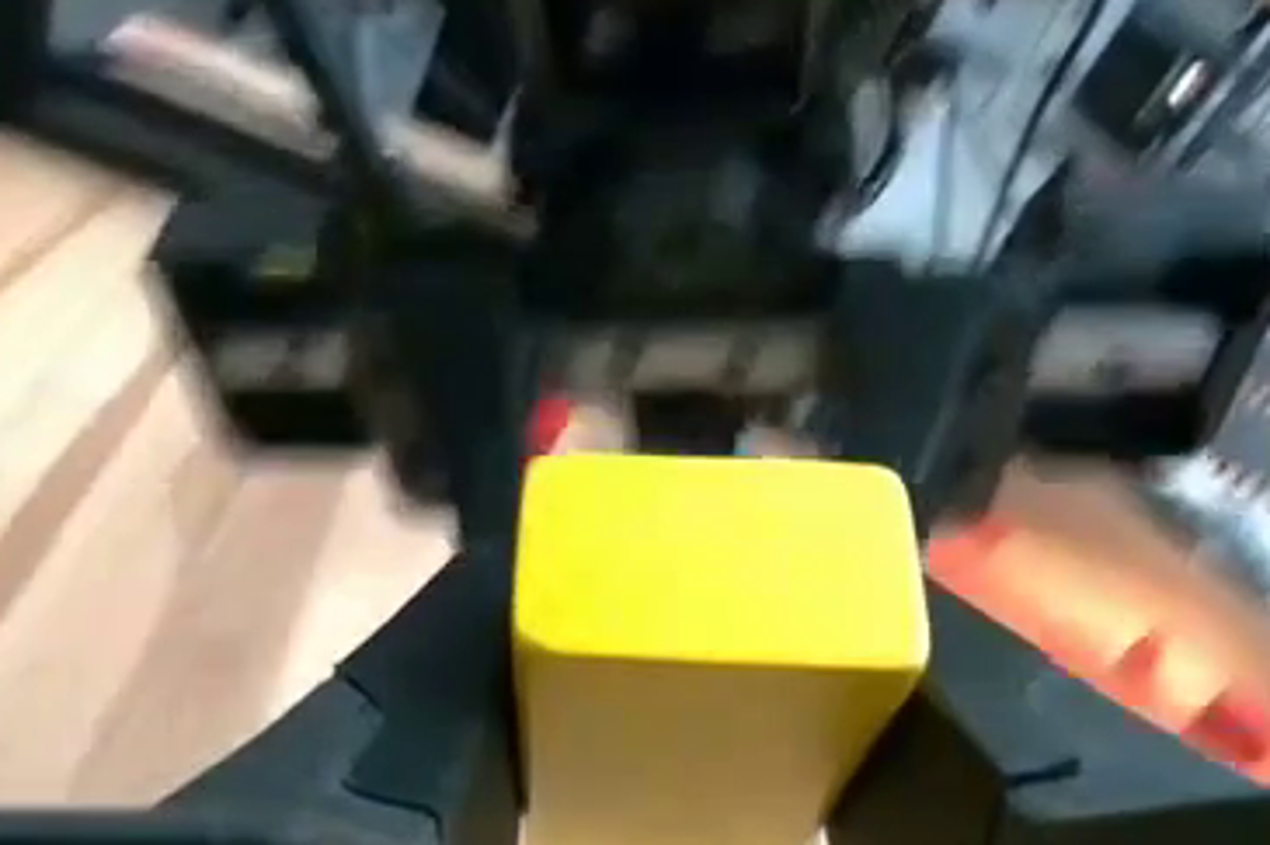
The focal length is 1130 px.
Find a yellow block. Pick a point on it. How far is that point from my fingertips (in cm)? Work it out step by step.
Where the fingertips would meet: pixel (638, 587), depth ≈ 10.9 cm
Yellow block: pixel (715, 606), depth ≈ 7.4 cm
Forward = object depth - fingertip depth = 7.4 - 10.9 = -3.5 cm
Right of the fingertips ≈ 0.2 cm
Down from the fingertips ≈ -0.5 cm
Total distance = sqrt(forward^2 + right^2 + down^2) = sqrt((-3.5)^2 + 0.2^2 + (-0.5)^2) = 3.5 cm
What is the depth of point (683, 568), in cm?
7.5
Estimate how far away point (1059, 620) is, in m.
0.53
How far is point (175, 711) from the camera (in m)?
0.36
